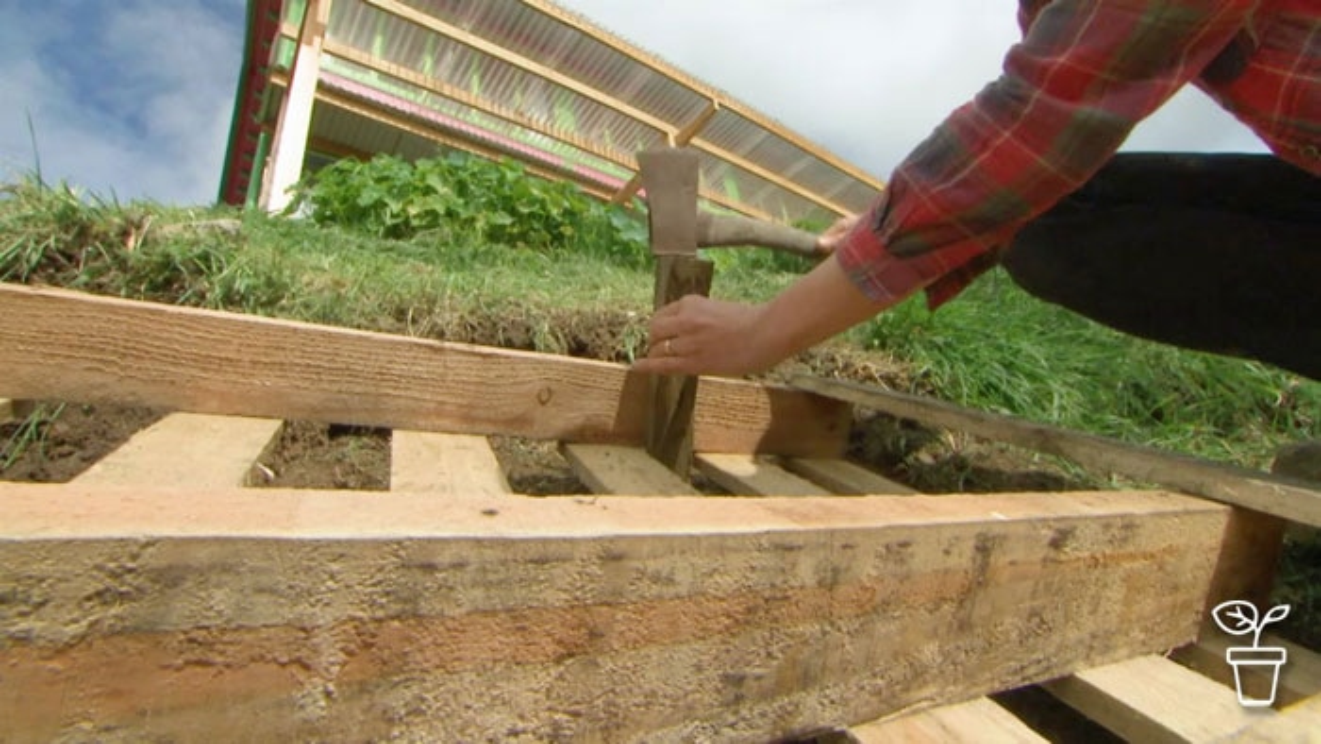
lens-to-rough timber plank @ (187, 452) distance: 628 mm.
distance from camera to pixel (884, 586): 458 mm.
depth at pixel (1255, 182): 832 mm.
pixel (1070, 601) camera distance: 536 mm.
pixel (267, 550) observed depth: 337 mm.
